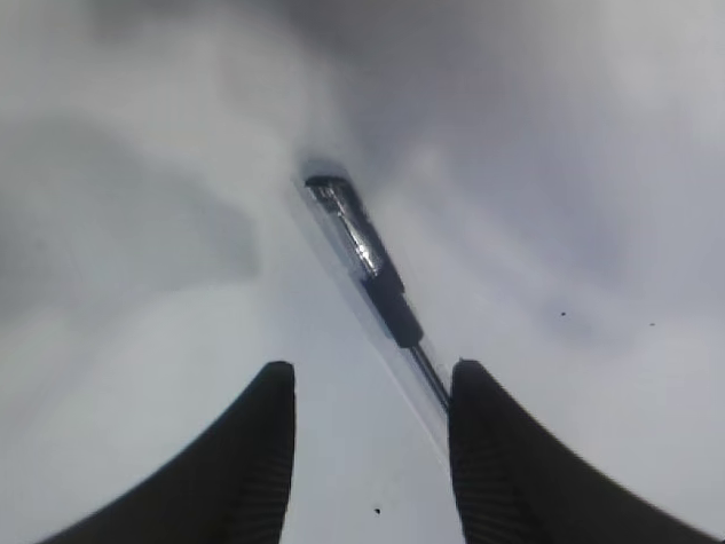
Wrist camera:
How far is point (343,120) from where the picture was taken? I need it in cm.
approx. 17.5 centimetres
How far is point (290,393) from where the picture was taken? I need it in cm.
approx. 11.2 centimetres
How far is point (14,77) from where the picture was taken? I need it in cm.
approx. 15.1 centimetres
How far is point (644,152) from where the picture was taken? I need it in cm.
approx. 20.6 centimetres
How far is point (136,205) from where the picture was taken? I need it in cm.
approx. 16.8 centimetres
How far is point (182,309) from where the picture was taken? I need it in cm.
approx. 18.1 centimetres
